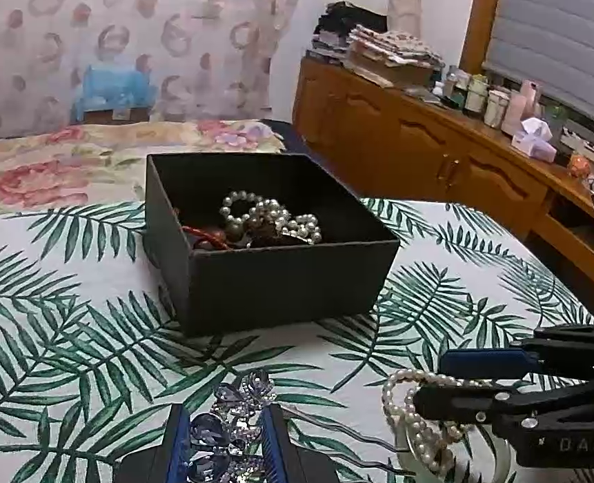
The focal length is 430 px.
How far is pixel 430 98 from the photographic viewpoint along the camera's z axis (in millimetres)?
1677

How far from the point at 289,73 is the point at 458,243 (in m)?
2.06

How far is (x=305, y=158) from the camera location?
13.23 inches

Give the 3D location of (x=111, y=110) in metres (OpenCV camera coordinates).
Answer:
(-0.806, -0.624, 1.732)

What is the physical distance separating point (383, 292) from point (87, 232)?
219 millimetres

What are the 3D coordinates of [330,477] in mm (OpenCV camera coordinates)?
(9, 51, 83)

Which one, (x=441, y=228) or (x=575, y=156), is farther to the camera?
(x=575, y=156)

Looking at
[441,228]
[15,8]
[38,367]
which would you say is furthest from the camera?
[15,8]

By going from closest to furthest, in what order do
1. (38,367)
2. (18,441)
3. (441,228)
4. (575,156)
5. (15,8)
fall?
(18,441) < (38,367) < (441,228) < (575,156) < (15,8)

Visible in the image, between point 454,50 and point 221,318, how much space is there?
2.07 metres

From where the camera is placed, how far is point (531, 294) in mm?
366

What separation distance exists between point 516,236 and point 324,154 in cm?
114.7

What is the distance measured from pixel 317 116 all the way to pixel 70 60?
1255mm

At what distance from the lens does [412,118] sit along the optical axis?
1613mm

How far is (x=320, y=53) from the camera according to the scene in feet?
7.04

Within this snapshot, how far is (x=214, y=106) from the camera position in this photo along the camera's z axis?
6.883ft

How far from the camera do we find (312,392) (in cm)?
21.0

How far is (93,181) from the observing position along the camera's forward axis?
3.197 feet

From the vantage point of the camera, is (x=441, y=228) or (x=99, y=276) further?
(x=441, y=228)

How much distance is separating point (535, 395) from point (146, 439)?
0.18 metres

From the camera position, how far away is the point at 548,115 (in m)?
1.40

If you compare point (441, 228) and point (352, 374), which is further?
point (441, 228)

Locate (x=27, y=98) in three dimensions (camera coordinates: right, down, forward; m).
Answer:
(-1.209, -0.731, 1.621)
